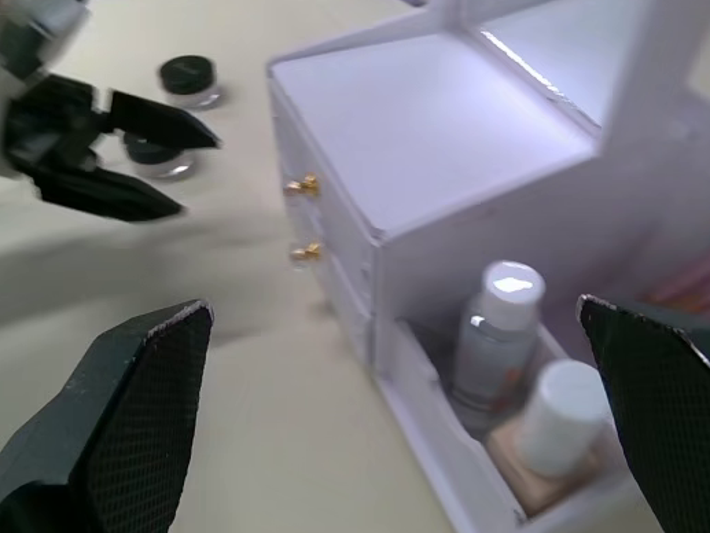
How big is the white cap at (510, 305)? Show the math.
Real size ≈ 2.7 cm
Endpoints: (508, 330), (516, 263)
Size in the image = √((516 − 508)² + (330 − 263)²) = 67 px
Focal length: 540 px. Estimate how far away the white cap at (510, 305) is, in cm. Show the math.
Depth = focal length × real size ÷ size in the image = 540 × 2.7 ÷ 67 = 21.8 cm
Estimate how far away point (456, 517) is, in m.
0.250
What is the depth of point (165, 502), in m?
0.074
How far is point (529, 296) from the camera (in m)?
0.208
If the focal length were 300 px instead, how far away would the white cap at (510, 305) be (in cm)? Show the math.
Depth = focal length × real size ÷ size in the image = 300 × 2.7 ÷ 67 = 12.1 cm
